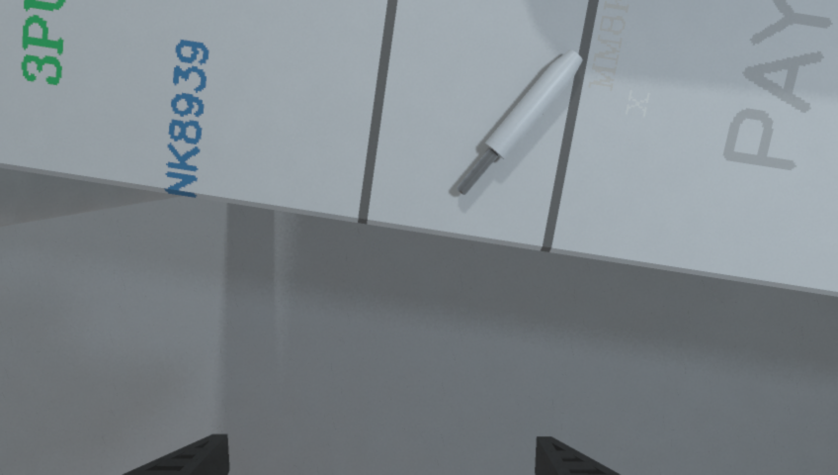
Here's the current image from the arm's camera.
Measured from the fingertips, the plug at 525,115 is 0.11 metres away.
Relative to the jaws, the side-to-side position of point 147,99 is 0.09 metres left.
In this camera frame, the fingers aim at point 147,99 once they move up.
The side offset from the fingertips to point 703,101 works out to 0.10 metres right.
